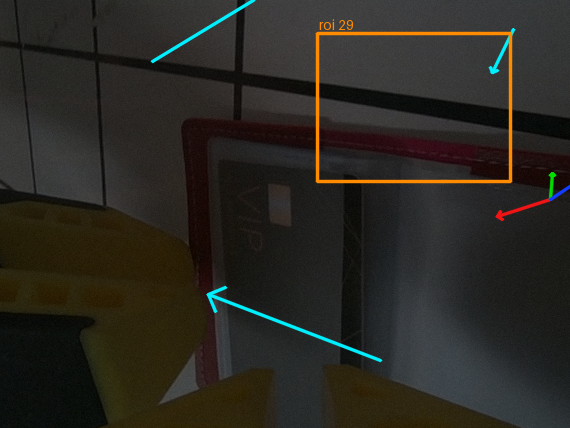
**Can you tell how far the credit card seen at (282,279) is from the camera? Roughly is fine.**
Roughly 149 millimetres from the viewpoint.

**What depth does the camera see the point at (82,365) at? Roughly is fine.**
Somewhere near 107 millimetres.

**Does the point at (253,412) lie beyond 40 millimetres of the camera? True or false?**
true

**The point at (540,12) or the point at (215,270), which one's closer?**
It's the point at (540,12).

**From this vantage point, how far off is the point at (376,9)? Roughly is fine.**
I'd estimate 115 millimetres.

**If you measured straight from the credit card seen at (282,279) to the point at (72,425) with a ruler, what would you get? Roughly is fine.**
My estimate is 66 millimetres.

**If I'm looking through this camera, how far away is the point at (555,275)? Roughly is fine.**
The point at (555,275) sits about 96 millimetres away.

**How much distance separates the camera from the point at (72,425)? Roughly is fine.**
The camera is 111 millimetres from the point at (72,425).

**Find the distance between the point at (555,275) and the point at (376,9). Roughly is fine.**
Around 70 millimetres.

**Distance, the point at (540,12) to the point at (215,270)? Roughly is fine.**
approx 124 millimetres

